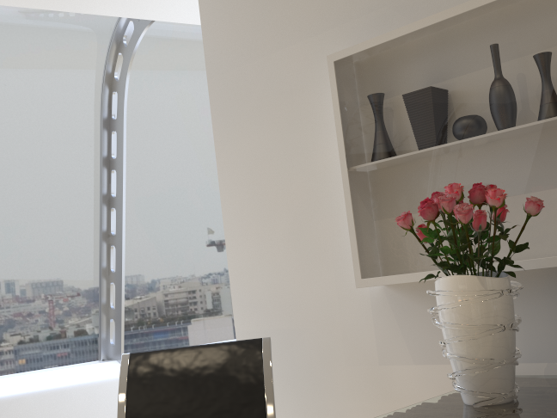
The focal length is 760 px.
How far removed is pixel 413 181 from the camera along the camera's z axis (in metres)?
2.75

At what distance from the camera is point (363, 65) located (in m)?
2.91

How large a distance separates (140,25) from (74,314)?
2.29m

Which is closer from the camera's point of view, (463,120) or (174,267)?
(463,120)

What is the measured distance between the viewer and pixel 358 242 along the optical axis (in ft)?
9.60

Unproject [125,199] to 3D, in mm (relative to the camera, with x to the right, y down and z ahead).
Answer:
(-1154, -68, 5720)

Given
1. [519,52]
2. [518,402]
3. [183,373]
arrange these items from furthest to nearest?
[183,373] > [519,52] > [518,402]

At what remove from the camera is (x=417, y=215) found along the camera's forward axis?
2742 mm

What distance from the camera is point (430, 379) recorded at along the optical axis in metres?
2.91

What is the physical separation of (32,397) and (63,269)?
3.35 feet

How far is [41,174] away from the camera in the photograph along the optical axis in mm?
5656

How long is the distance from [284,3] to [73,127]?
9.29 ft

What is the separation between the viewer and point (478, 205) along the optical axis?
228 centimetres

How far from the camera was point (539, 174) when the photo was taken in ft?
7.97

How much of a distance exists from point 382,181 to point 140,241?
367 centimetres

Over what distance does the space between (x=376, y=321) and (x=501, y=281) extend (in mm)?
966

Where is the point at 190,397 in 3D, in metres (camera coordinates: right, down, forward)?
(-0.35, 0.74, 3.00)

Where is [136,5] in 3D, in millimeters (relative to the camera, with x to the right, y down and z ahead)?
(-843, -1204, 4521)

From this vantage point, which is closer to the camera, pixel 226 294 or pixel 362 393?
pixel 362 393

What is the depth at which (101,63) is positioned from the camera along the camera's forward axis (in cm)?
571

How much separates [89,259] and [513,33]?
4.24 meters

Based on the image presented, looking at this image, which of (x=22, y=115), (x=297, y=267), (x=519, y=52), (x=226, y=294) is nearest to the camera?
(x=519, y=52)

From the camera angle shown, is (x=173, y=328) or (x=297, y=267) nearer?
(x=297, y=267)
